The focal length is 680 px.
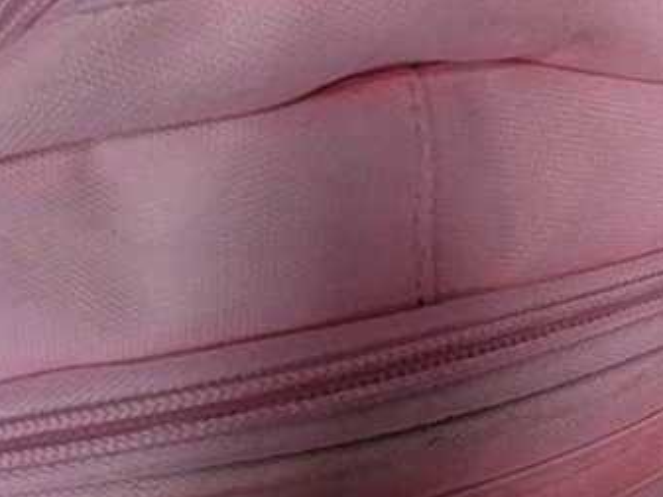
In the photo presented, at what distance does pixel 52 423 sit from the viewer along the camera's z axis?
8.0cm

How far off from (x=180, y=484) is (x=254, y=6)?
6.1 centimetres

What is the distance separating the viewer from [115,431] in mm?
81

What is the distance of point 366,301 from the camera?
92mm

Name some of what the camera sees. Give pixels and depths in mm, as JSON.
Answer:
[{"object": "bag", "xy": [252, 175], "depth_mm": 84}]

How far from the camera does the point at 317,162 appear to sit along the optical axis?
0.086 m

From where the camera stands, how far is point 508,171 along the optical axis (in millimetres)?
94

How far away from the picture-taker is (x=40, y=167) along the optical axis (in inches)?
3.15

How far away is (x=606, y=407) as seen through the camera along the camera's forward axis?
10.6 centimetres

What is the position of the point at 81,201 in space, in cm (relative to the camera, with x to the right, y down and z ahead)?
(-3.1, -0.6, 8.1)

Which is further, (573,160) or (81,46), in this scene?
(573,160)

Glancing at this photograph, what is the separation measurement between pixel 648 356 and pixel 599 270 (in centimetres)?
1.9

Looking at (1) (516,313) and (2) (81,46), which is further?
(1) (516,313)

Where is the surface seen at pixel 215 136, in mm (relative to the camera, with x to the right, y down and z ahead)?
(-14, -14, 82)

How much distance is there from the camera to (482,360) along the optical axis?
95mm

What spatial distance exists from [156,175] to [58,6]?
0.026 meters
